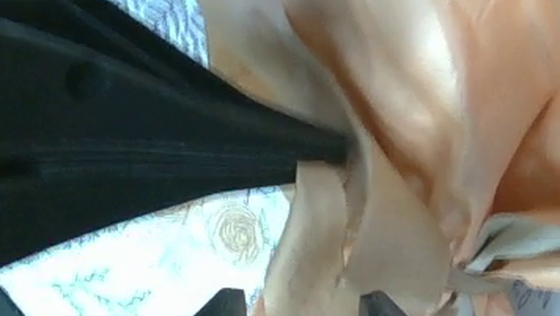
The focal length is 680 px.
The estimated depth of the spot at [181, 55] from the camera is 182 millimetres.
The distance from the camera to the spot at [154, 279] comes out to 297 millimetres.
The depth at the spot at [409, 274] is 164 millimetres.
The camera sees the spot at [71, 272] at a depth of 325 millimetres.
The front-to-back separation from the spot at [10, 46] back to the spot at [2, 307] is 243 millimetres.
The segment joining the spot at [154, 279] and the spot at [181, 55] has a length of 143 millimetres.
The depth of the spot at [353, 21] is 170 millimetres.
